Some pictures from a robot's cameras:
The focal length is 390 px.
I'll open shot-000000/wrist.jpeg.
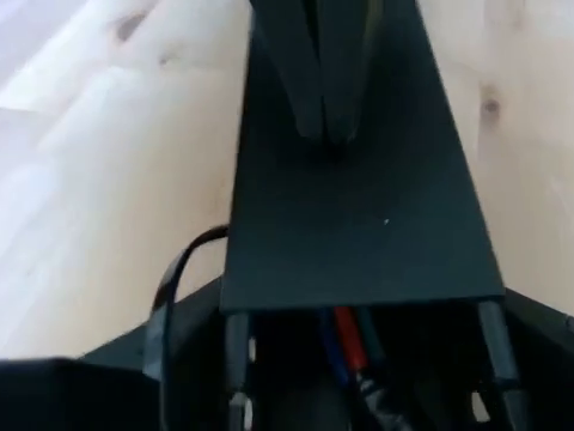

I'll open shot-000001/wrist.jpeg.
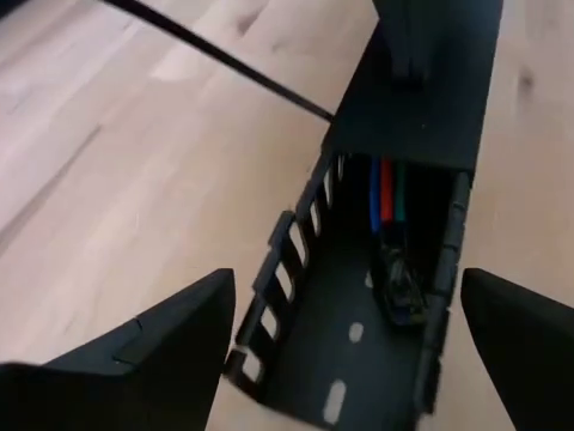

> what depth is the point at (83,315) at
about 6.2 inches
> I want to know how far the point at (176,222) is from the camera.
about 7.0 inches
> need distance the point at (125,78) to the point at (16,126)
about 2.6 inches
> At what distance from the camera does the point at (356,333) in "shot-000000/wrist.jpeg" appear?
about 3.6 inches
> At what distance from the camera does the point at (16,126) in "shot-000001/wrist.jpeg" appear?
about 9.1 inches
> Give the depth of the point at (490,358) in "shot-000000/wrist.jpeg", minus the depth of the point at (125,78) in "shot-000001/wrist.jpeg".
-6.9 inches
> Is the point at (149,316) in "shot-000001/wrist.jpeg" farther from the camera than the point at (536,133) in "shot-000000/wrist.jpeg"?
no
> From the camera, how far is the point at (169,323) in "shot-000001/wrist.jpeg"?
about 2.8 inches
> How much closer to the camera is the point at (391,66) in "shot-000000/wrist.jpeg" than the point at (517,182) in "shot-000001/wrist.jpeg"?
1.8 inches
